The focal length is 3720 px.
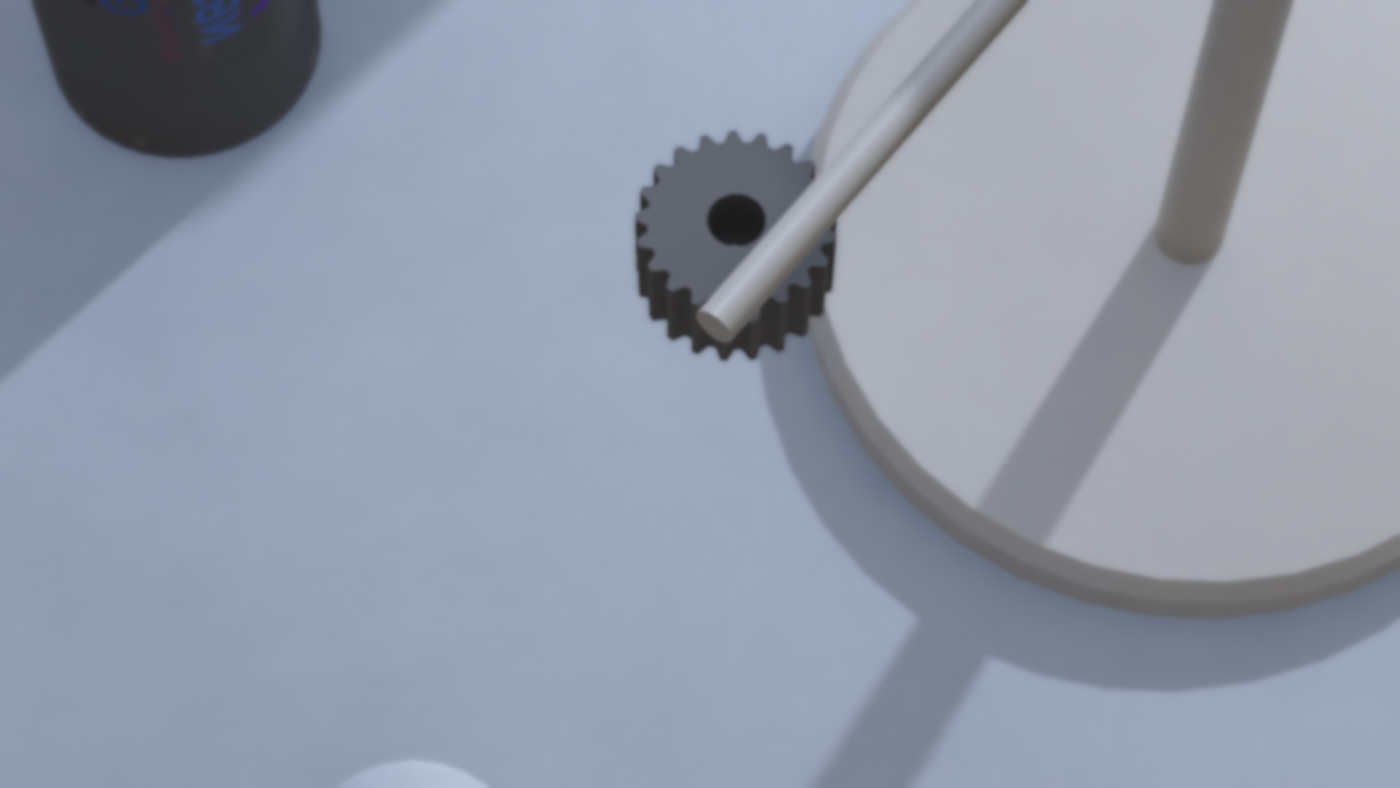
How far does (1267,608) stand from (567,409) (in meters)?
0.14

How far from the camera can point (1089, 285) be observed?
27.41 inches

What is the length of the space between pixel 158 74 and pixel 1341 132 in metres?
0.22

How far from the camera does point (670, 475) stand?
0.69 metres

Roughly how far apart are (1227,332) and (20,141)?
0.23 meters

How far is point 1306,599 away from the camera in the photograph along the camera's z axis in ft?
2.23

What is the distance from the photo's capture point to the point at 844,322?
2.273 ft

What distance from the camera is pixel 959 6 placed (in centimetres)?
72.1

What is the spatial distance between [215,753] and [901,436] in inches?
5.41

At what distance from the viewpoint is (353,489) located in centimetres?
69.4

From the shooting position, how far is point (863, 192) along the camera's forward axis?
70.4 cm

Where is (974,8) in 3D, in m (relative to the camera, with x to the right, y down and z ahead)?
(0.035, -0.050, 0.480)

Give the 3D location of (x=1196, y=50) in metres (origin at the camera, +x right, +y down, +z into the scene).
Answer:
(0.096, -0.066, 0.717)

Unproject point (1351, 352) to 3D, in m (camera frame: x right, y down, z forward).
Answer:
(0.121, -0.008, 0.691)

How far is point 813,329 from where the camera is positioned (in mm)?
696

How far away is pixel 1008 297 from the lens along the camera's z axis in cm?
69.5

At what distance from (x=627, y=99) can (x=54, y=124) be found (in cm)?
11.2

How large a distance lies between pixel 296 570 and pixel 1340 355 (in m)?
0.20
